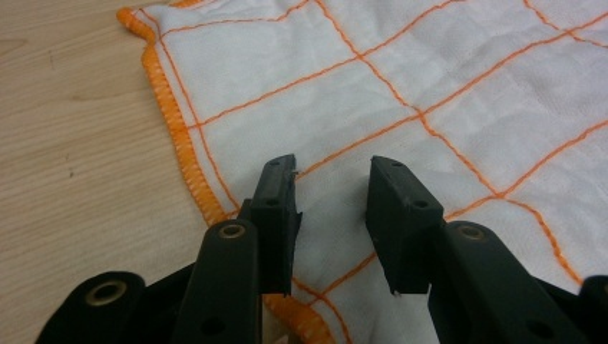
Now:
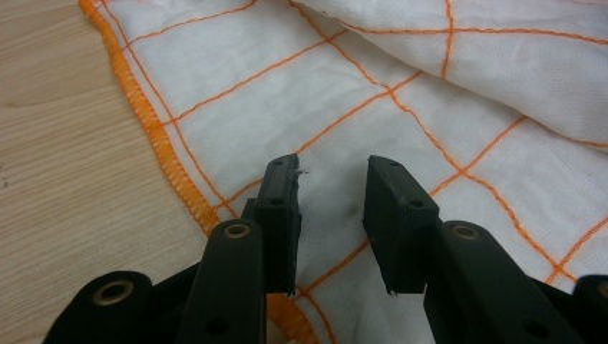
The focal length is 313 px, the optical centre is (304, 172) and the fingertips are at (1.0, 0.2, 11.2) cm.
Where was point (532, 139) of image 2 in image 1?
[575, 169]
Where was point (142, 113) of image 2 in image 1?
[168, 113]
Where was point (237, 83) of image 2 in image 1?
[265, 94]
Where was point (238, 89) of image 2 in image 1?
[266, 99]
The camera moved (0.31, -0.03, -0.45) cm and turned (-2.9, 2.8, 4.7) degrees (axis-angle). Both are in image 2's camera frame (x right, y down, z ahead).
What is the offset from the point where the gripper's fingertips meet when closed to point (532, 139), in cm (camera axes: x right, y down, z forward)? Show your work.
In image 1: (575, 169)
Lens distortion: small
Corrected for the turn = (575, 169) rotated by (2.9, -2.8, -4.7) degrees = (548, 133)
Disparity in x = 548 - 532 = 16 px
Pixels from centre = 548 - 304 = 244 px
Depth = (focal length · move right - pixels from centre · move ahead) / disparity = (313 · 0.31 - 244 · (-0.45)) / 16 = (97.03 - (-109.8)) / 16 = 206.83 / 16 = 12.9 cm
Right of the camera = (x - centre x) · depth / focal length = (532 - 304) · 12.9 / 313 = 9.4 cm
Down from the camera = (y - centre y) · depth / focal length = (139 - 172) · 12.9 / 313 = -1.4 cm
From the fingertips = (right, down, depth) - fingertips = (9.4, -1.4, 12.9) - (1.0, 0.2, 11.2) = (8.4, -1.6, 1.7) cm
Between the fingers? no
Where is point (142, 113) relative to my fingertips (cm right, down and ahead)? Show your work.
In image 1: (168, 113)
Lens distortion: small
Corrected for the turn = (168, 113) rotated by (2.9, -2.8, -4.7) degrees = (143, 107)
Disparity in y = 107 - 113 = -6 px, too small to triangulate
Depth ≈ 13.3 cm
Right of the camera = (x - centre x) · depth / focal length = (142 - 304) · 13.3 / 313 = -6.9 cm
Down from the camera = (y - centre y) · depth / focal length = (113 - 172) · 13.3 / 313 = -2.5 cm
From the fingertips = (right, down, depth) - fingertips = (-6.9, -2.5, 13.3) - (1.0, 0.2, 11.2) = (-7.9, -2.7, 2.1) cm
Between the fingers? no
